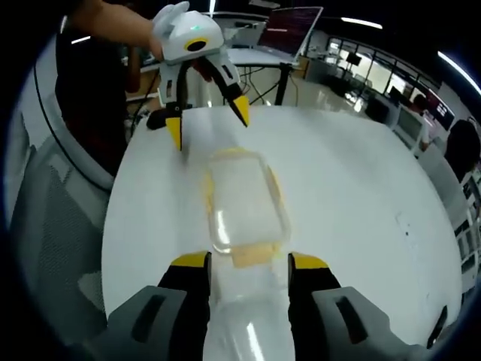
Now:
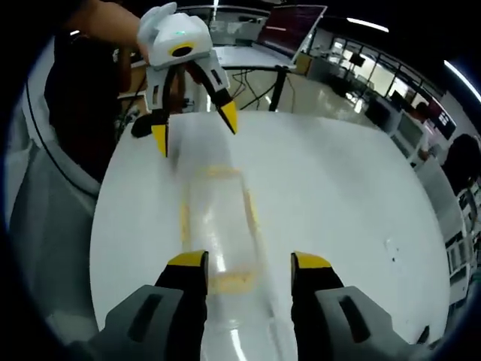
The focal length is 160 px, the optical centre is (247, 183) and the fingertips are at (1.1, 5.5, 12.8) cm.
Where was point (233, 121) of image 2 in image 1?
[245, 113]
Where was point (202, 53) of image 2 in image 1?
[214, 49]
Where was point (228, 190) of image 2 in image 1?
[248, 169]
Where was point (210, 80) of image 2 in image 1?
[222, 74]
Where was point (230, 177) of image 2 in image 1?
[249, 157]
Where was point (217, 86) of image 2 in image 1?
[229, 80]
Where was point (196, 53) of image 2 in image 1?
[208, 49]
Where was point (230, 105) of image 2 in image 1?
[242, 98]
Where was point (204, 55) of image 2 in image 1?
[215, 51]
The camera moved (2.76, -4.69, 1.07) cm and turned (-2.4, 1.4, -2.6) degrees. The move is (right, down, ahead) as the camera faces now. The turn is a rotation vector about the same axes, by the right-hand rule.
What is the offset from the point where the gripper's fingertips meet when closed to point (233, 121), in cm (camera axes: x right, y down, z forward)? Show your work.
In image 1: (245, 113)
Lens distortion: too large to triangulate
Depth by eye ≈ 21.1 cm
Right of the camera ≈ -2.0 cm
Down from the camera ≈ -8.6 cm
Offset = (right, down, depth) - fingertips = (-2.0, -8.6, 21.1) - (1.1, 5.5, 12.8) = (-3.1, -14.1, 8.3) cm
Is that point where the fingertips would close? no
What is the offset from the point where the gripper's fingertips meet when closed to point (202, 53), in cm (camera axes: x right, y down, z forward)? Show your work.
In image 1: (214, 49)
Lens distortion: too large to triangulate
Depth by eye ≈ 14.3 cm
Right of the camera ≈ -5.6 cm
Down from the camera ≈ -16.2 cm
Offset = (right, down, depth) - fingertips = (-5.6, -16.2, 14.3) - (1.1, 5.5, 12.8) = (-6.7, -21.7, 1.5) cm
Is that point where the fingertips would close? no
